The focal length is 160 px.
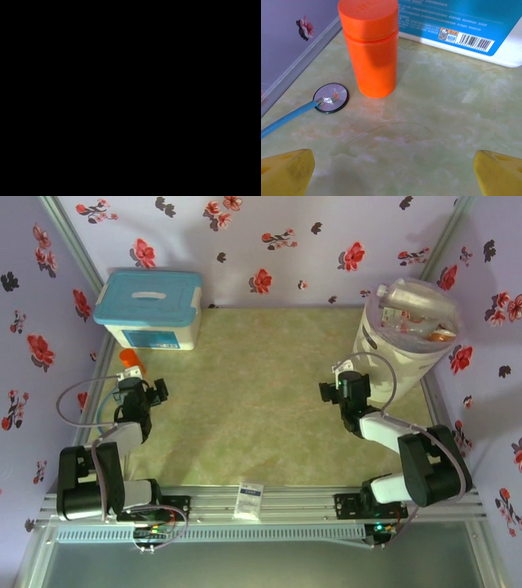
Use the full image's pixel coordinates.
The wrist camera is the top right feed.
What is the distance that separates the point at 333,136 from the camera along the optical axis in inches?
7.11

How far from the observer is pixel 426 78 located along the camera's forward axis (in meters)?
0.229

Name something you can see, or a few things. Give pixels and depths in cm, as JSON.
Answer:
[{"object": "orange cylinder", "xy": [370, 49], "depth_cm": 14.1}, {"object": "metal disc", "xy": [331, 98], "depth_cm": 19.8}]

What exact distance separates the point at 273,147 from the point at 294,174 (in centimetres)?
13.2

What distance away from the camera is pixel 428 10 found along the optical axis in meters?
0.213

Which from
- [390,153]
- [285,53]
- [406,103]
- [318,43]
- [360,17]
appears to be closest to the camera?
[360,17]

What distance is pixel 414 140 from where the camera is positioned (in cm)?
18.0

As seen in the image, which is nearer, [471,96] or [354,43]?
[354,43]

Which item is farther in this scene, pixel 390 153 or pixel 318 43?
pixel 318 43

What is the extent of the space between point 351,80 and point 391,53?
0.091 m

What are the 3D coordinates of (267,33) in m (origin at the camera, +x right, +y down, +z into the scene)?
(-0.191, -0.099, 0.244)

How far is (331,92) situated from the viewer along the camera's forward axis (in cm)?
20.3

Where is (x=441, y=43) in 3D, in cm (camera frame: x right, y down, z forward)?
(7.7, -8.4, 24.8)

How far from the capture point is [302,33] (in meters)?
0.302

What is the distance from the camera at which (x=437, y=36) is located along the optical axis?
24.0 cm

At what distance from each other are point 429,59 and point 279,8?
249mm

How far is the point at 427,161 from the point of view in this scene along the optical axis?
6.59 inches

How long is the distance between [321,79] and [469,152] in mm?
210
